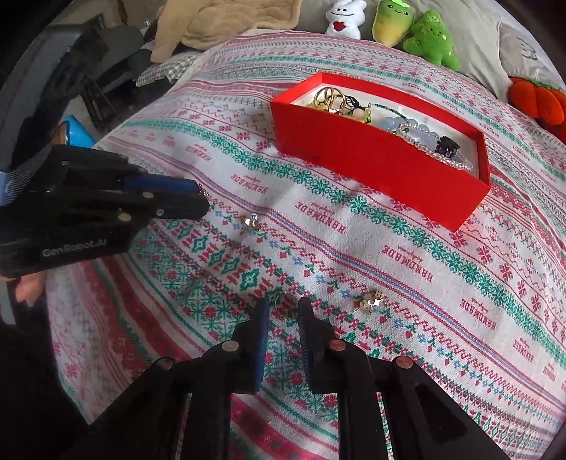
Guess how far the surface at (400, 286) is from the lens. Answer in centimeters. It's about 12.3 cm away.
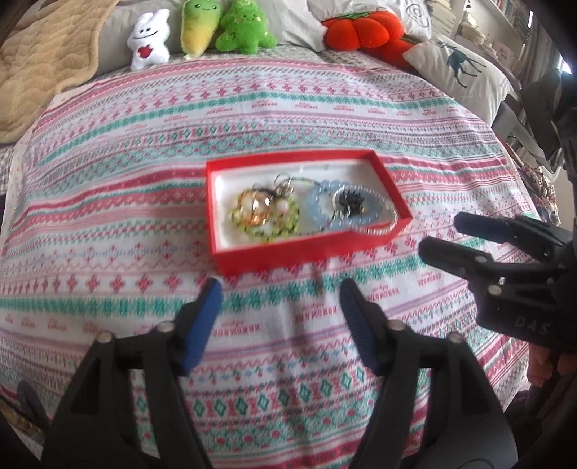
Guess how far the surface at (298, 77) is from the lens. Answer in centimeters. It's about 35.2 cm away.
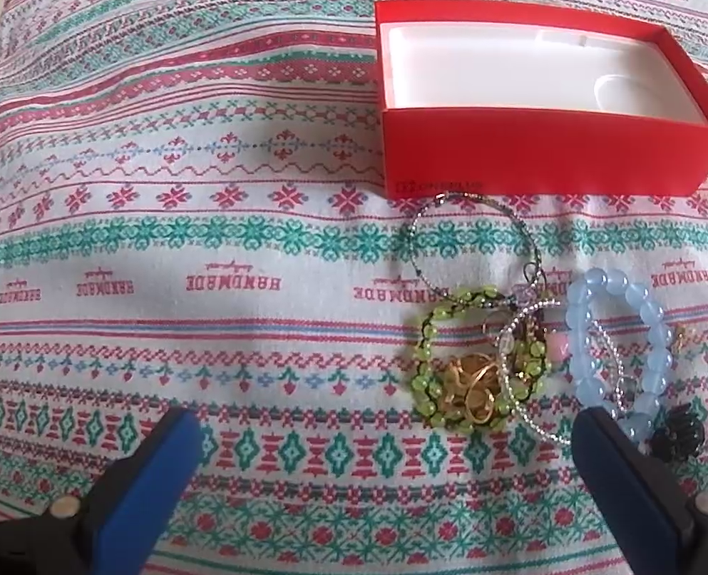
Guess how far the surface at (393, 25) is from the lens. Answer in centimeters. It's about 20.5 cm away.
